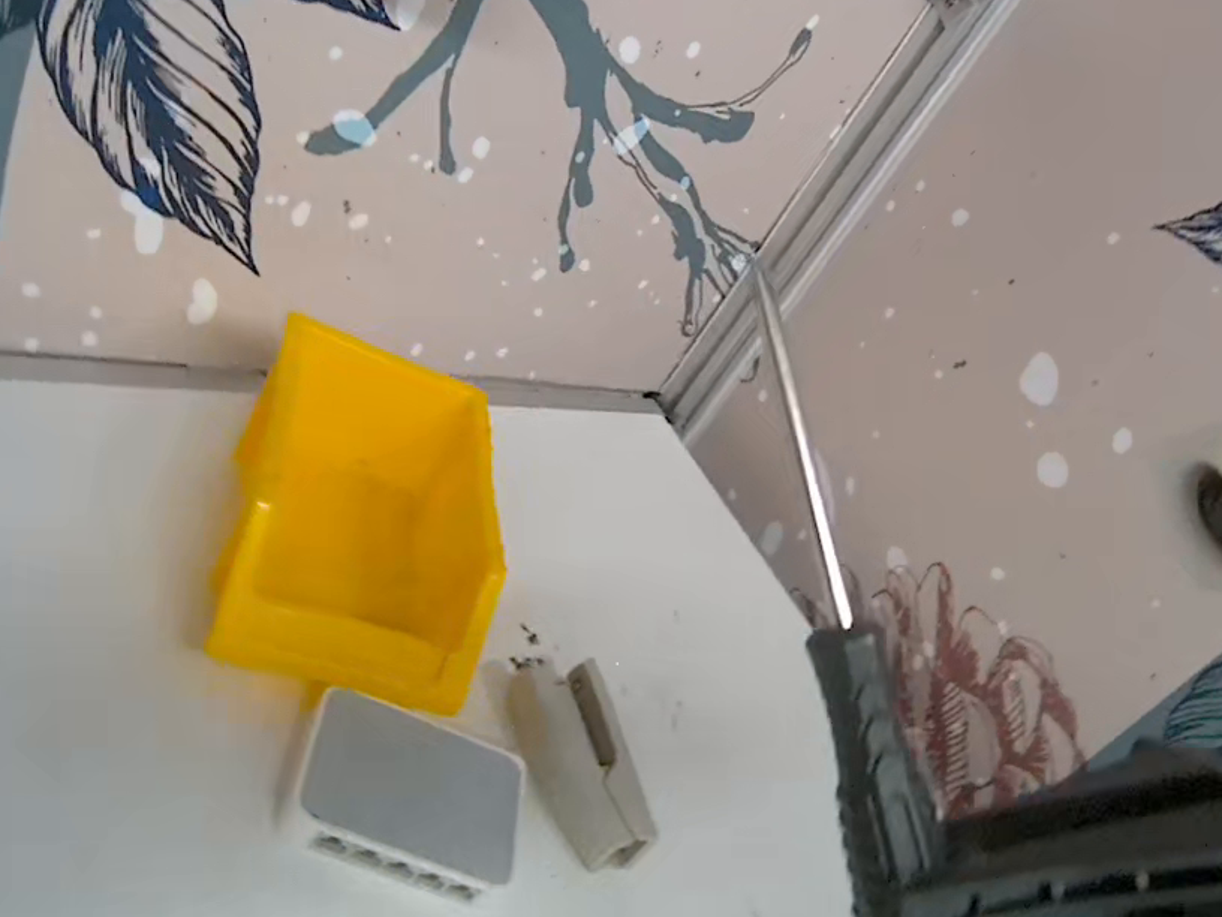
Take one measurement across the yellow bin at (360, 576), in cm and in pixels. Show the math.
True span ≈ 12.6 cm
Edge pixels: (241, 483), (501, 547)
Span in pixels = √((501 − 241)² + (547 − 483)²) = 268 px
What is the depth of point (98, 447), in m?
0.51
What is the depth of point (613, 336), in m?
0.85
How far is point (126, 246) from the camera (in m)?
0.55
